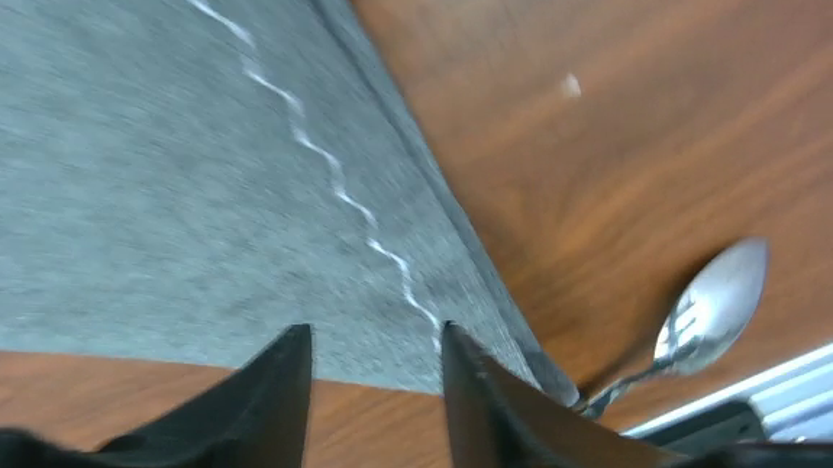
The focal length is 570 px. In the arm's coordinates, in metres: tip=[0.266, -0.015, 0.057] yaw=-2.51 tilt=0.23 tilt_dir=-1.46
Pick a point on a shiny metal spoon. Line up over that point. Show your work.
Shiny metal spoon: pixel (712, 313)
Spot straight below the gripper: (360, 234)
Error right in the picture ≈ 0.140 m
Error up in the picture ≈ -0.048 m
Picture right, in the arm's axes = (cos(yaw), sin(yaw)) = (cos(-2.51), sin(-2.51)) = (-0.807, -0.590)
Picture up, in the arm's axes = (-sin(yaw), cos(yaw)) = (0.590, -0.807)
Move = error right * picture right + error up * picture up = 0.140 * (-0.807, -0.590) + (-0.048) * (0.590, -0.807) = (-0.141, -0.044) m
Target = tip + move = (0.266, -0.015) + (-0.141, -0.044) = (0.125, -0.059) m
Distance to move = sqrt((-0.141)^2 + (-0.044)^2) = 0.148 m
Already lined up (within 0.02 m)? 0.148 >= 0.02, so no
